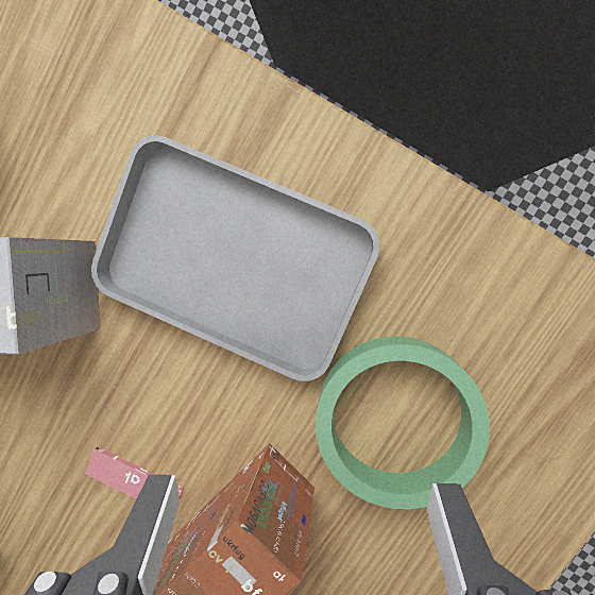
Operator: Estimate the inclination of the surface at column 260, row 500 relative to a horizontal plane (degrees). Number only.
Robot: 90
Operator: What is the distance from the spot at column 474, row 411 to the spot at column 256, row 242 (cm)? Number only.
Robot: 15.4
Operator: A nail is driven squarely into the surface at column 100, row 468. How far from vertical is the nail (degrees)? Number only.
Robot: 0
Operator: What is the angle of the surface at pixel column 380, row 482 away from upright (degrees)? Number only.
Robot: 0
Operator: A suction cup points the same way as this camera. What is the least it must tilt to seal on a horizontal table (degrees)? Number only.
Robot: 9
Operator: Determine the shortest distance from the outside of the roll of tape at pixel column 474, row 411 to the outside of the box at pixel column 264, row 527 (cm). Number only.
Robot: 2.3
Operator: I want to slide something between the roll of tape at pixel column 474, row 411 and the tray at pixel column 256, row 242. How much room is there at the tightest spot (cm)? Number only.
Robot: 0.4
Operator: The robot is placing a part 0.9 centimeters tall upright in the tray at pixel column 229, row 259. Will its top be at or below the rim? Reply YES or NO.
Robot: YES.
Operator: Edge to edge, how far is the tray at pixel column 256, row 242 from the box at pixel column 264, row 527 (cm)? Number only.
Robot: 5.0
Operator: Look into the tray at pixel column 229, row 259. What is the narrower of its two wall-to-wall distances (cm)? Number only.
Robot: 9.1
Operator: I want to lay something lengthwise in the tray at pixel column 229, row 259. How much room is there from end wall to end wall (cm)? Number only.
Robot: 14.5
